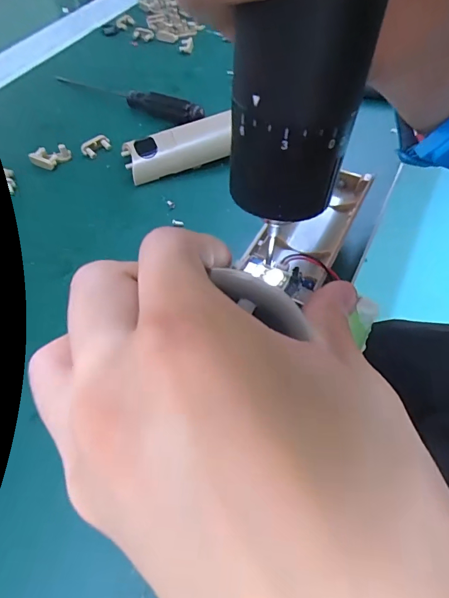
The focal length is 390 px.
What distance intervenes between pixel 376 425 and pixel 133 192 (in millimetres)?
199

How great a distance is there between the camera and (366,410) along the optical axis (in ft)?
0.276

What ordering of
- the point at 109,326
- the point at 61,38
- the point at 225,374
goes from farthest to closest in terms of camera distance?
the point at 61,38 > the point at 109,326 > the point at 225,374

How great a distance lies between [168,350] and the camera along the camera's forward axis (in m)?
0.076

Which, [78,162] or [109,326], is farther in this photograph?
[78,162]

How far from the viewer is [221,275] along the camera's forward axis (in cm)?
13.0

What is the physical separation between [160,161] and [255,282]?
5.43 inches

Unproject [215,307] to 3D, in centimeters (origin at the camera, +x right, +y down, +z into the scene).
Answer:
(-0.2, 0.2, 8.6)

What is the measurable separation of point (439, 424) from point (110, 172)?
27.1 centimetres

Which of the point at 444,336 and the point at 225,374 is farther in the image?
the point at 444,336

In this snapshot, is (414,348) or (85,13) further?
(85,13)

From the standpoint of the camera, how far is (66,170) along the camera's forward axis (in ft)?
0.812

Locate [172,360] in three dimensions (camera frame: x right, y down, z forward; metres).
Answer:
(-0.010, 0.012, 0.075)

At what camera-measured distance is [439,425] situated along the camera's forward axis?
26.2cm

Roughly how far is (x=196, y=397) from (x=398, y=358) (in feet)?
0.874

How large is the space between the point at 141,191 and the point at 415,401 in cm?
23.3

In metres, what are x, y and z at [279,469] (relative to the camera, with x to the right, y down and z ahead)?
(0.010, 0.031, 0.071)

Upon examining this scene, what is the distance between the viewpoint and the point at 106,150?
257 mm

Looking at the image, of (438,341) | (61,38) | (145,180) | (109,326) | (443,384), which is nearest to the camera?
(109,326)

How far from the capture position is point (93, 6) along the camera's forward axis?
1.266 feet

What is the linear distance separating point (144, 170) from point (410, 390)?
234 mm

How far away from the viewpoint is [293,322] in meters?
0.118

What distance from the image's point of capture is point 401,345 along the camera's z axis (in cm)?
31.0
